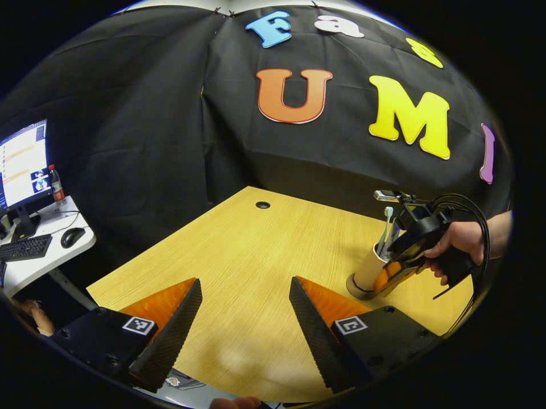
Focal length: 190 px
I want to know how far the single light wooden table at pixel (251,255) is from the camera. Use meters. About 0.383 m.
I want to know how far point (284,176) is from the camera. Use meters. About 0.713 m.
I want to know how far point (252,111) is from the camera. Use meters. About 0.636 m.
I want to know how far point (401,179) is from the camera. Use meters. About 0.539 m.
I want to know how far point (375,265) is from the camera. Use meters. About 0.283 m.
